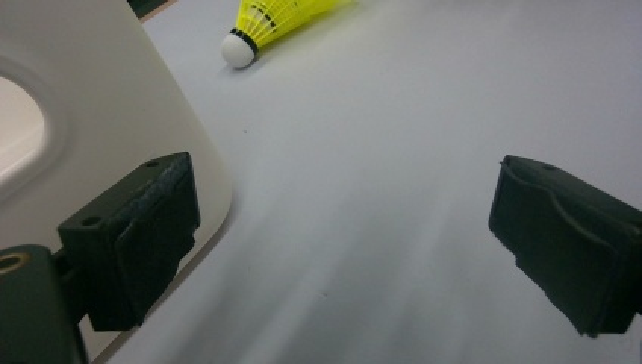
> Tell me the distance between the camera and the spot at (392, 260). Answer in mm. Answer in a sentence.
The camera is 137 millimeters from the spot at (392, 260).
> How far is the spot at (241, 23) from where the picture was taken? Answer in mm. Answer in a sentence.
The depth is 261 millimeters.
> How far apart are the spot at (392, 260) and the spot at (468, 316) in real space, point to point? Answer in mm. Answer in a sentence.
That's roughly 34 millimeters.
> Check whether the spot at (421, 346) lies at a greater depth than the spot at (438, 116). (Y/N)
N
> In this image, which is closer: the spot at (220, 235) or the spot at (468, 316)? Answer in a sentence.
The spot at (468, 316) is closest.
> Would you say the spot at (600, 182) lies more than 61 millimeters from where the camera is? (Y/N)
Y
